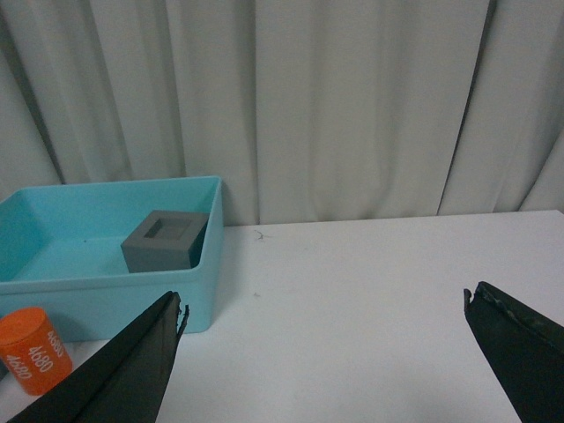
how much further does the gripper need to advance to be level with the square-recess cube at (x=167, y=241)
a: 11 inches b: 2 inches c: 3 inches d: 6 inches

a

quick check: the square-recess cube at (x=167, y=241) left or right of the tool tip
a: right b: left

b

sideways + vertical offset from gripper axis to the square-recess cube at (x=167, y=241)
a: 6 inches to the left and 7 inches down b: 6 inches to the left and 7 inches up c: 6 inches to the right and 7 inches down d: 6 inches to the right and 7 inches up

a

